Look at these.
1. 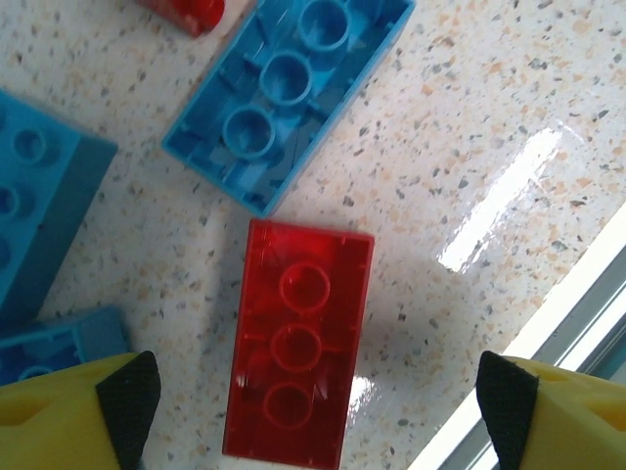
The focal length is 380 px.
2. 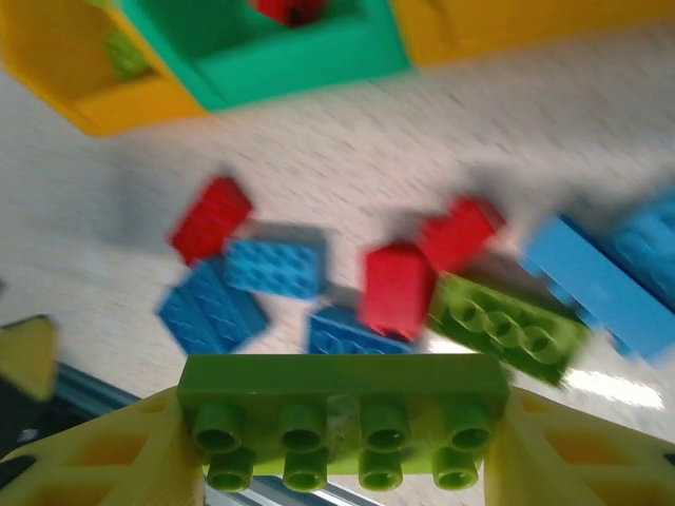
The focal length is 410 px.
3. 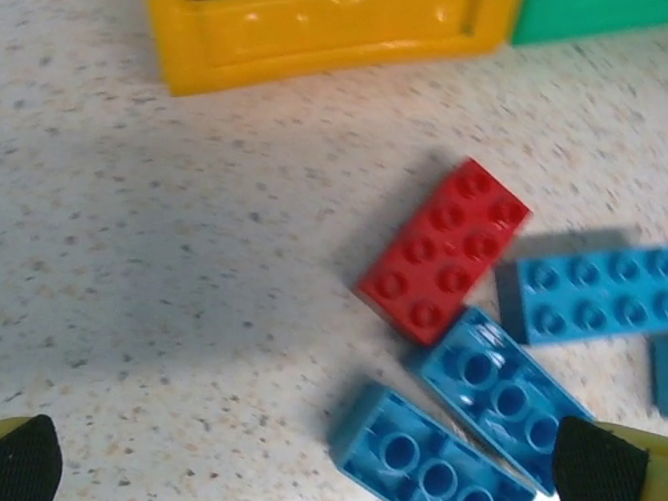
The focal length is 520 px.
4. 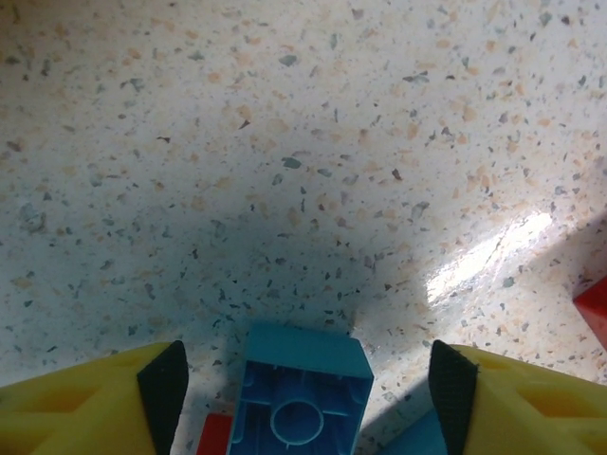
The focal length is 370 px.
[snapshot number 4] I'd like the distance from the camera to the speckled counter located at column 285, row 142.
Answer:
10.0cm.
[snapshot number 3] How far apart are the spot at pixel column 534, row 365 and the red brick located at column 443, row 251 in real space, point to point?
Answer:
5.0cm.
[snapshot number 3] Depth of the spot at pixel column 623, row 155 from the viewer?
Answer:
22.6cm.
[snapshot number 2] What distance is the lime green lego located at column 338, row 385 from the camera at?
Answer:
7.8cm.
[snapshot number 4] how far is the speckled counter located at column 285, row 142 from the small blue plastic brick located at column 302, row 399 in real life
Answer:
6.6cm.
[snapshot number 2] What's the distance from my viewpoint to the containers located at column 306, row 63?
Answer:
18.8cm.
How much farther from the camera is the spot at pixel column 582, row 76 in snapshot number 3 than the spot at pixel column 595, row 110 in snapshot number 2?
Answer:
5.5cm.
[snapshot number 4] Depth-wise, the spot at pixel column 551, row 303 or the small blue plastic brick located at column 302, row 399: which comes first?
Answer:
The small blue plastic brick located at column 302, row 399.
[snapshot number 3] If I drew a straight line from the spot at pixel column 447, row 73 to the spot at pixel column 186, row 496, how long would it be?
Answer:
19.0cm.
